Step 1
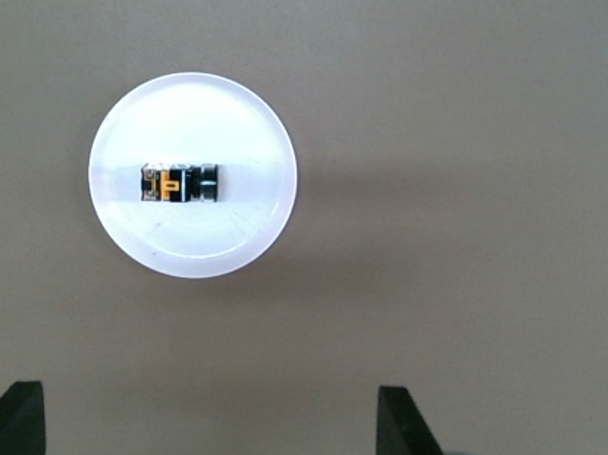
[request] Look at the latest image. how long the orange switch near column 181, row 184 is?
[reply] 6.7 cm
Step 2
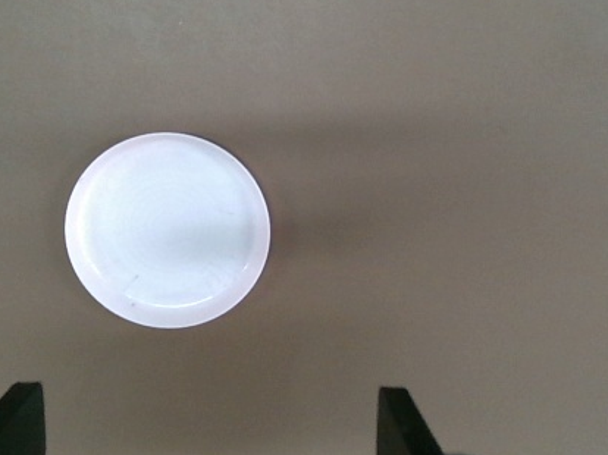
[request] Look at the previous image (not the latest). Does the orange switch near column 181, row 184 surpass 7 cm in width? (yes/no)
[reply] No
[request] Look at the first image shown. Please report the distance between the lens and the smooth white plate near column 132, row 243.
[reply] 52.8 cm
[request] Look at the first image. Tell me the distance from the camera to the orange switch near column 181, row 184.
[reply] 48.8 cm
